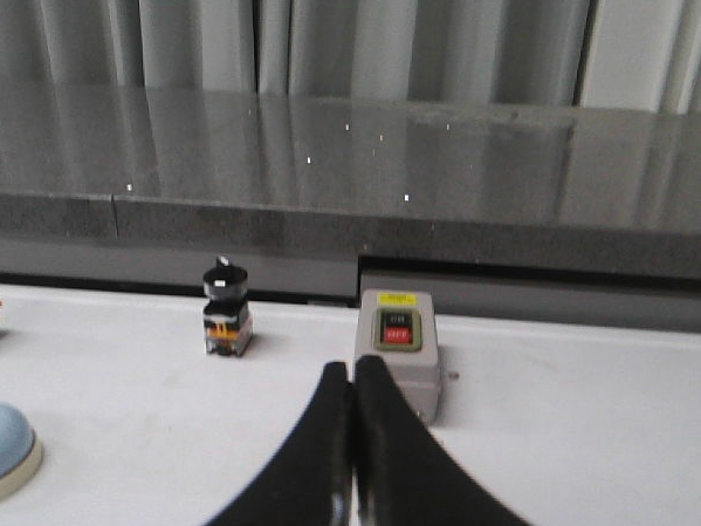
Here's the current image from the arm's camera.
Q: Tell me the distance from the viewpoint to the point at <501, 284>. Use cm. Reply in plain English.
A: 49.1 centimeters.
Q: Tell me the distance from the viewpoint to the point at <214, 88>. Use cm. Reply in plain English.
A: 105.9 centimeters.
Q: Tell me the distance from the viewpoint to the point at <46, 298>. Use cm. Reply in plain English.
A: 54.3 centimeters.
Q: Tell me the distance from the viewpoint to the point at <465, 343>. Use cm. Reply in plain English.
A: 46.7 centimeters.
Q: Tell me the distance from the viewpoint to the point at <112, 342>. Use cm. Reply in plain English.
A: 47.1 centimeters.
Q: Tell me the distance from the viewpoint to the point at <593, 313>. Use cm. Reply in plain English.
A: 48.8 centimeters.
